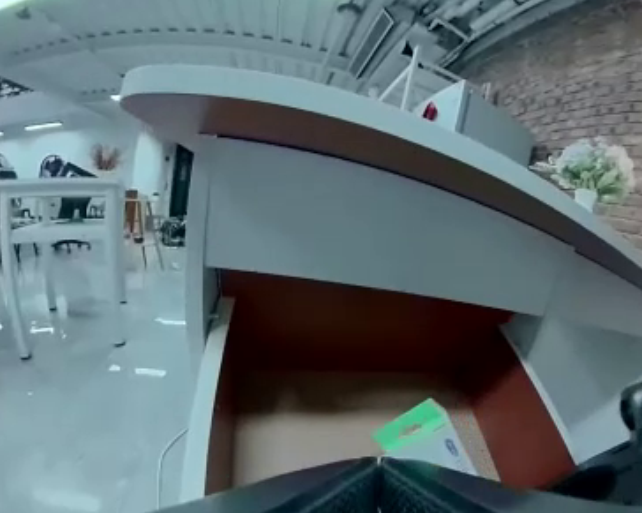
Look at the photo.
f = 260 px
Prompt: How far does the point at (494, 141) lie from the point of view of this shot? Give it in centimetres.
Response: 116.6 cm

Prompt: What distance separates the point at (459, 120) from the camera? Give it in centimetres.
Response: 112.3 cm

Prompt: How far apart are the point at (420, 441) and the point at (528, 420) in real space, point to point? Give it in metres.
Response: 0.158 m

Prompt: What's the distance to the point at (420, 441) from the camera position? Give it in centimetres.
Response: 14.2 cm

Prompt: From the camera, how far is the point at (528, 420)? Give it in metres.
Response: 0.187 m

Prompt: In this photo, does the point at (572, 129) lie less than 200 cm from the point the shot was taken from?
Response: Yes

